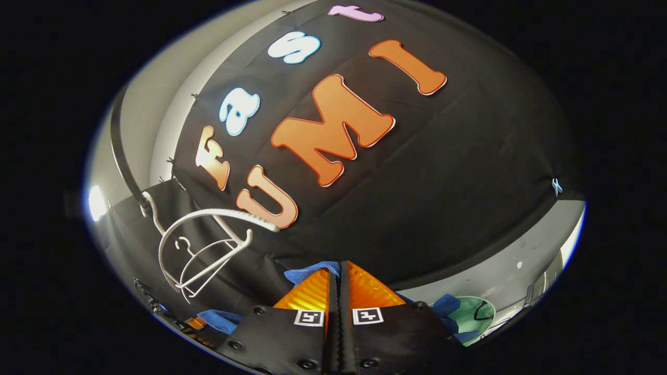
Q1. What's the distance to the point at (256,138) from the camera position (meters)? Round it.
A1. Roughly 0.60 meters.

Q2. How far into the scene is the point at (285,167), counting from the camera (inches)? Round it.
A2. Roughly 25 inches.

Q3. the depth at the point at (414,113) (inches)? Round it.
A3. Roughly 19 inches.

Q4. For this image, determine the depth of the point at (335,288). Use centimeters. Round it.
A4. Roughly 10 centimeters.

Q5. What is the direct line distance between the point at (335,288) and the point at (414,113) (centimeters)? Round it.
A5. Roughly 60 centimeters.

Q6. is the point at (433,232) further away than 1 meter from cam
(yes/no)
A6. No.

